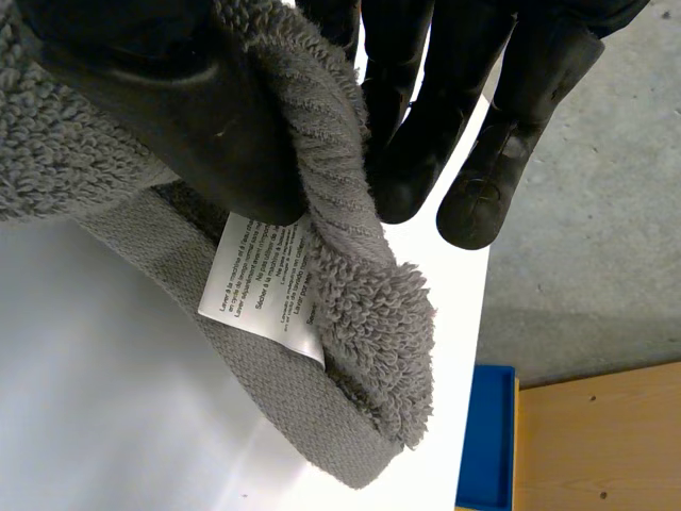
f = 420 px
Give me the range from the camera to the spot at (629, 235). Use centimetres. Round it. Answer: It's about 66 centimetres away.
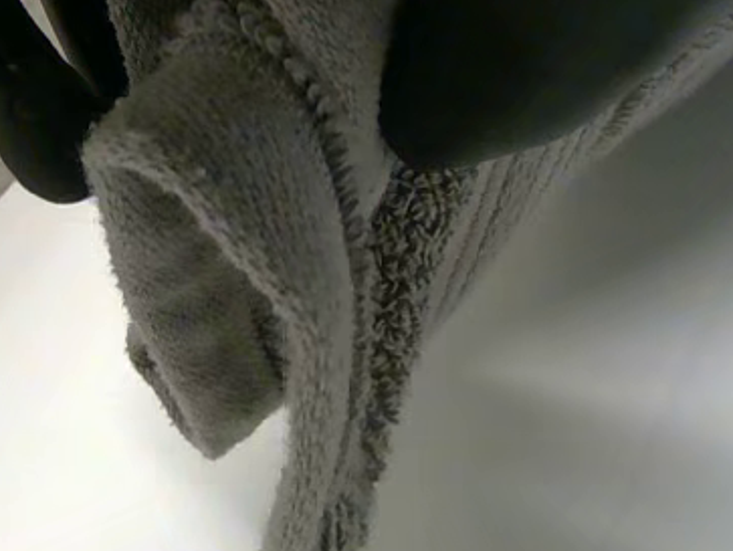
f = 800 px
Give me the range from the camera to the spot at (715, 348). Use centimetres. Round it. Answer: It's about 22 centimetres away.
